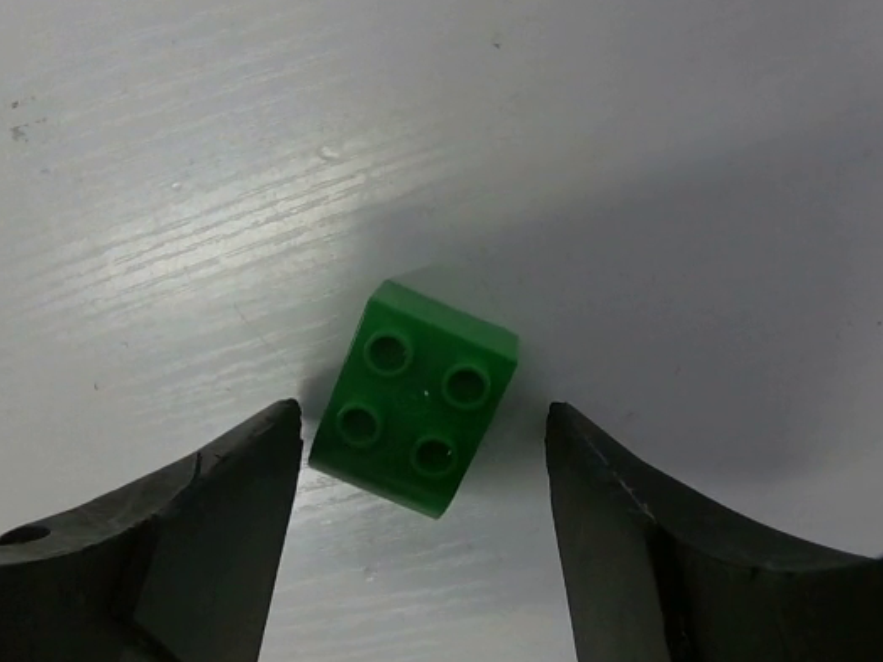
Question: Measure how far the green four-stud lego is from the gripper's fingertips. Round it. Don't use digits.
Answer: Two centimetres.

